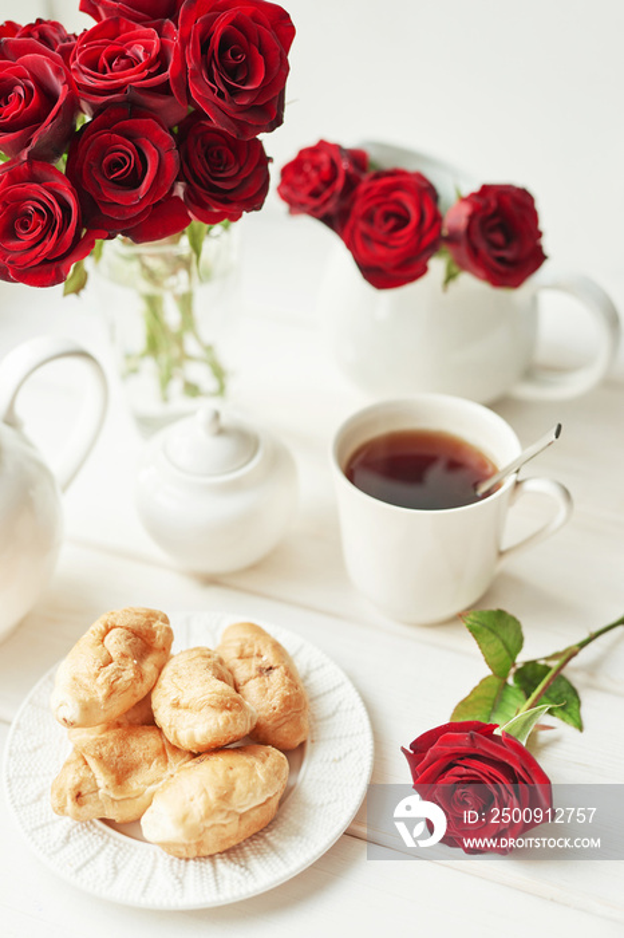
What's the span of the golden brown pastry at (216, 800) along its longest direction? Answer in centimeters. A rough figure will do. Format: JSON

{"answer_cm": 7}

What's the as-the-crow-flies distance from the clear glass vase at (170, 319) to the white teacup at (431, 539)? Answer in centimeters. A rough figure will do. Format: JSON

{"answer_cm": 22}

Length of the red rose bouquet at (414, 219) (longest side)? Answer in centimeters. A rough figure will do. Format: JSON

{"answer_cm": 14}

